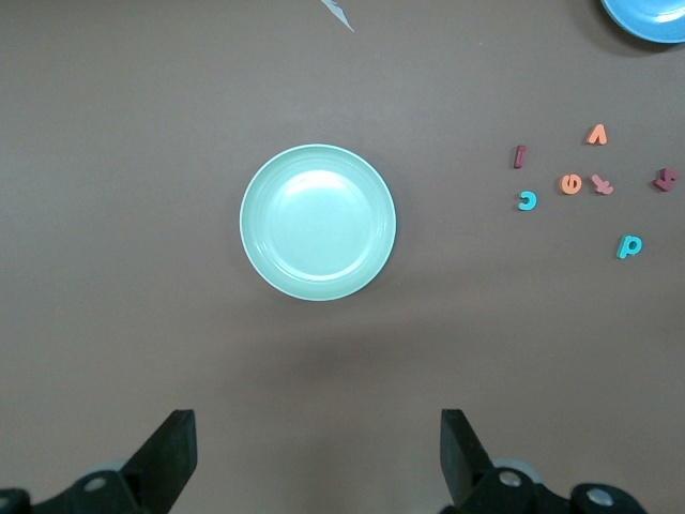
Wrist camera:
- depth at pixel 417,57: 51.5 cm
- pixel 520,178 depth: 53.8 cm
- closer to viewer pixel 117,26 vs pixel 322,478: pixel 117,26
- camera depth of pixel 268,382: 58.4 cm
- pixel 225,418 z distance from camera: 59.3 cm
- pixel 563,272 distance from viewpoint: 55.8 cm
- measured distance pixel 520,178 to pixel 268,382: 44.0 cm
